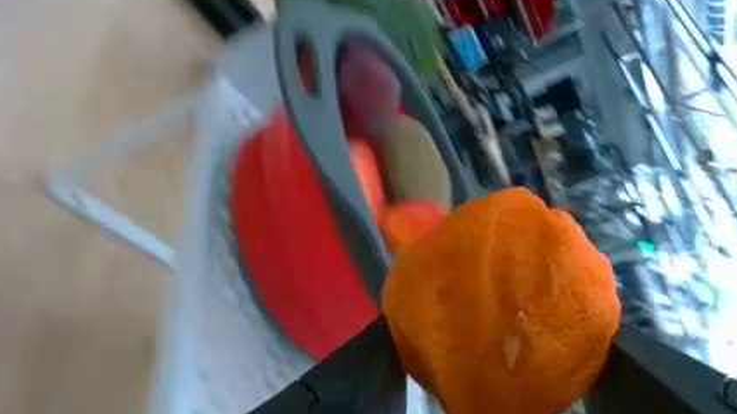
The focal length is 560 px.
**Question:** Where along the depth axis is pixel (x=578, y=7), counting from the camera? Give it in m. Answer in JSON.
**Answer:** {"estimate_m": 5.30}

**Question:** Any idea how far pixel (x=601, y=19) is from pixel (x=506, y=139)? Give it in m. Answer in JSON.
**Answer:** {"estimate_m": 1.49}

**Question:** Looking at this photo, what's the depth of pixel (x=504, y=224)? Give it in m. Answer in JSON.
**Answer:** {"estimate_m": 0.09}

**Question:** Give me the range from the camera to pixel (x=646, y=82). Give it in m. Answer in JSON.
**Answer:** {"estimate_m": 5.22}

